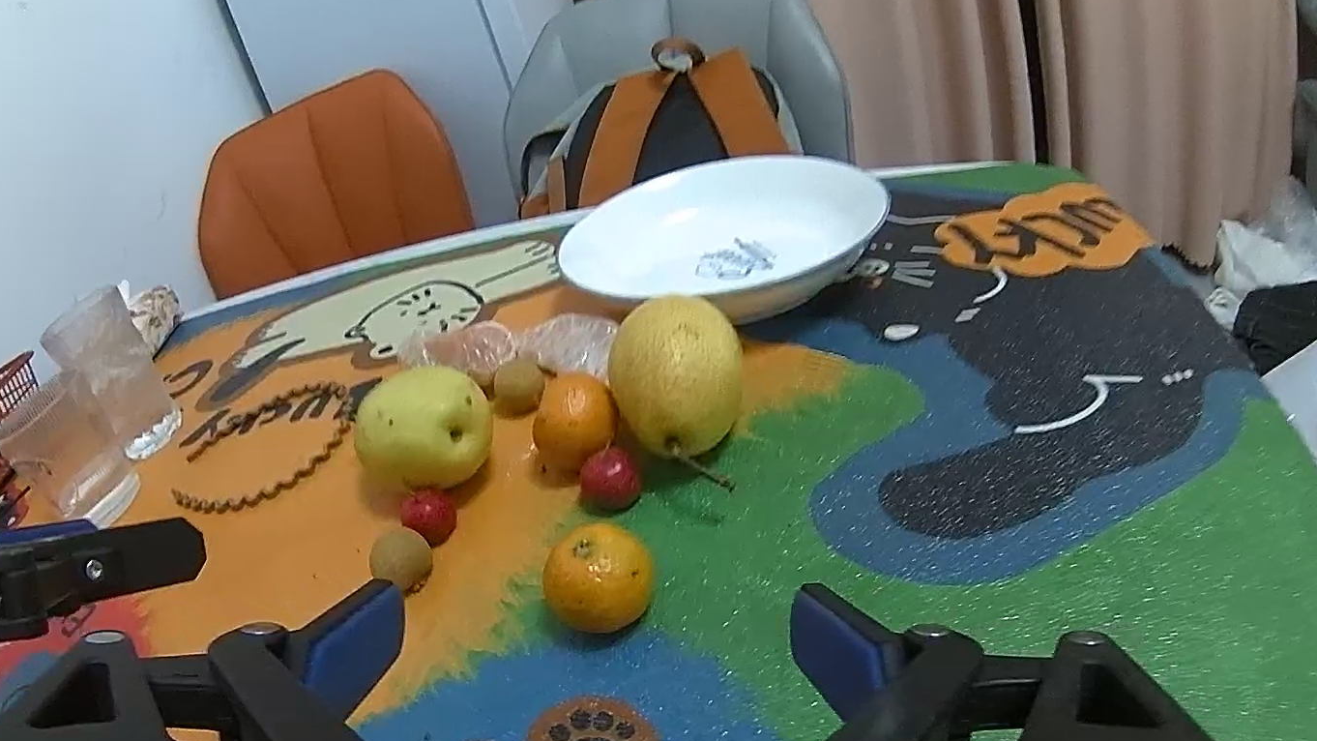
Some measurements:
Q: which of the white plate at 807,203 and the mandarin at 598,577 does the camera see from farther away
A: The white plate
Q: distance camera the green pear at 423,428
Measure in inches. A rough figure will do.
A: 12 inches
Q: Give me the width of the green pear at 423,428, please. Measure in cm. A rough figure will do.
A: 7 centimetres
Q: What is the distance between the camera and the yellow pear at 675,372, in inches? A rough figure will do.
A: 11 inches
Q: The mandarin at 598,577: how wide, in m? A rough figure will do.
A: 0.04 metres
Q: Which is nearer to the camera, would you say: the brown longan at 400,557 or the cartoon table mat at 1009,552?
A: The cartoon table mat
